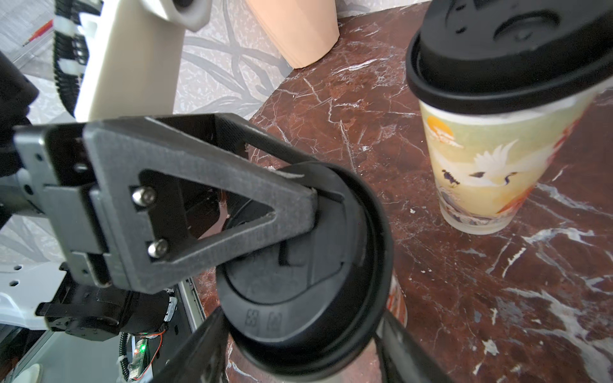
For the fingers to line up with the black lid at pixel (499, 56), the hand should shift 8 centimetres to the right.
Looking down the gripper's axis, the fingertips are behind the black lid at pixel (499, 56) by 4 centimetres.
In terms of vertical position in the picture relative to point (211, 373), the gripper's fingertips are further up.
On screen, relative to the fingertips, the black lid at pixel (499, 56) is higher.
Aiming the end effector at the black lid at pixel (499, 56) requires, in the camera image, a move up.
